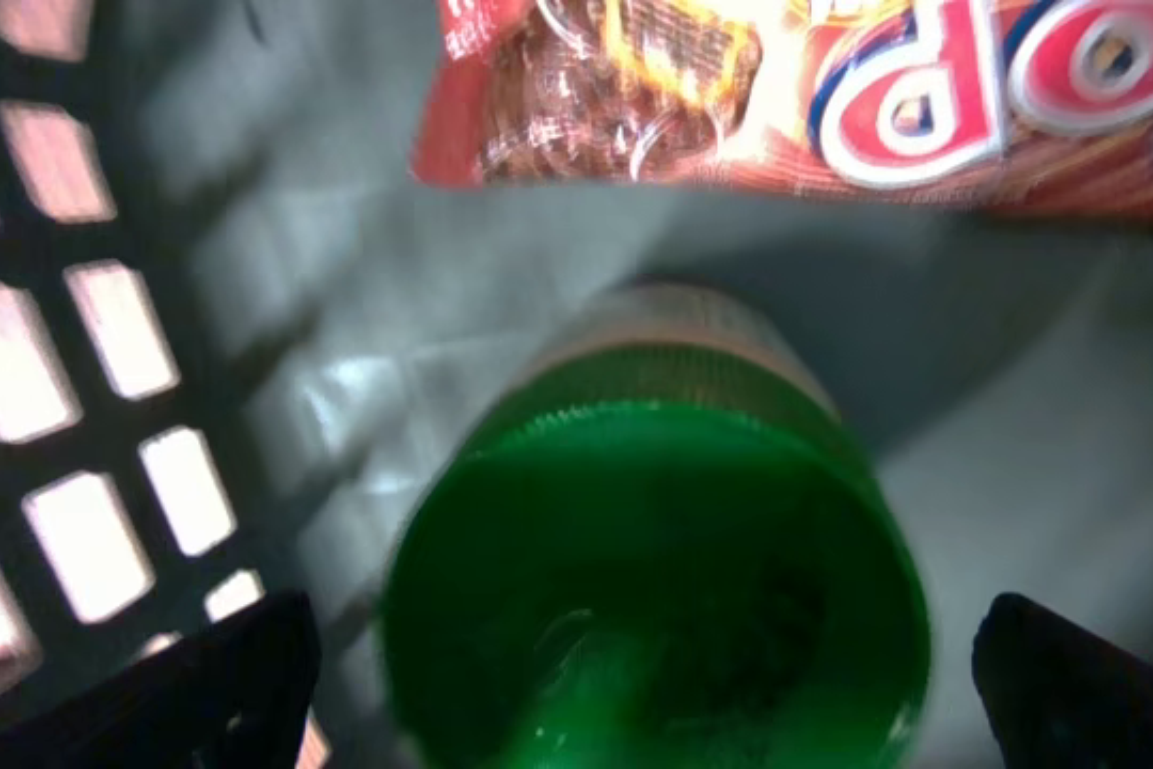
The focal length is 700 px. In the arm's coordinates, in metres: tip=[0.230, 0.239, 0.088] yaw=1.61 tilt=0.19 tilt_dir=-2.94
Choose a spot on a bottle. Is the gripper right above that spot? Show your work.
Bottle: pixel (652, 609)
Spot straight below the gripper: (634, 630)
Offset right in the image ≈ 0.002 m
Offset up in the image ≈ 0.008 m
Image right, in the arm's axes = (cos(yaw), sin(yaw)) = (cos(1.61), sin(1.61)) = (-0.039, 0.999)
Image up, in the arm's axes = (-sin(yaw), cos(yaw)) = (-0.999, -0.039)
Move = offset right · image right + offset up · image up = 0.002 · (-0.039, 0.999) + 0.008 · (-0.999, -0.039) = (-0.008, 0.002) m
New position = tip + move = (0.230, 0.239) + (-0.008, 0.002) = (0.222, 0.241) m
Length of the move = √((-0.008)² + 0.002²) = 0.008 m
Lined up (within 0.02 m)? 0.008 < 0.02, so yes
